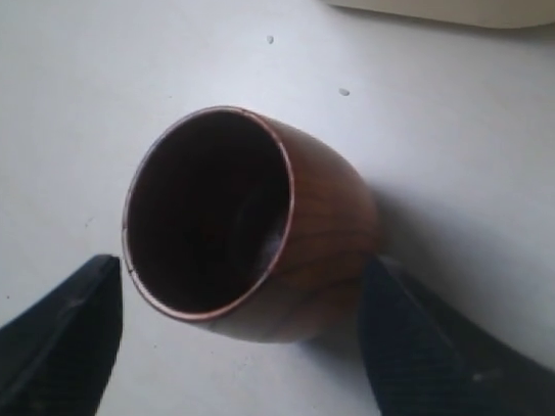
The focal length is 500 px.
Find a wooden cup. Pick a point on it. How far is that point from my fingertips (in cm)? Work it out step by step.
Where the fingertips would meet: pixel (243, 290), depth ≈ 12.0 cm
Wooden cup: pixel (250, 224), depth ≈ 21.6 cm
Ahead = object depth − fingertip depth = 21.6 − 12.0 = 9.6 cm
Right of the fingertips ≈ 0.3 cm
Down from the fingertips ≈ -0.3 cm
Straight-line distance = √(ahead² + right² + down²) = √(9.6² + 0.3² + (-0.3)²) = 9.6 cm
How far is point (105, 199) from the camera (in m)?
0.300
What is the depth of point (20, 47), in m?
0.416
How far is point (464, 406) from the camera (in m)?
0.070
